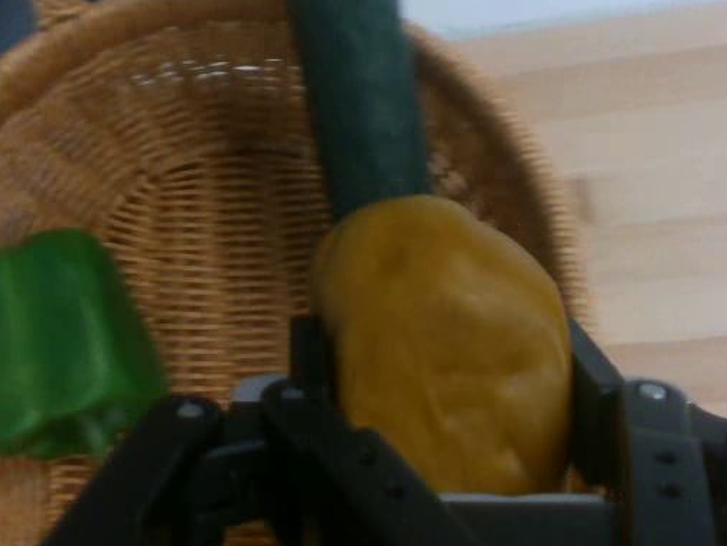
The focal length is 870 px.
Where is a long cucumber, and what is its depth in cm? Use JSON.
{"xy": [348, 45], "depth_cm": 27.3}
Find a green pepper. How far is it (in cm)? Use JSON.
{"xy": [55, 344], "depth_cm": 31.7}
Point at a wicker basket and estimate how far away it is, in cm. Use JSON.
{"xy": [186, 188], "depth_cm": 38.0}
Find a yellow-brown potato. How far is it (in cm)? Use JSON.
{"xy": [447, 341], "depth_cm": 15.1}
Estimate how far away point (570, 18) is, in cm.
37.4
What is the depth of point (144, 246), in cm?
37.8
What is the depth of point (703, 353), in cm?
33.4
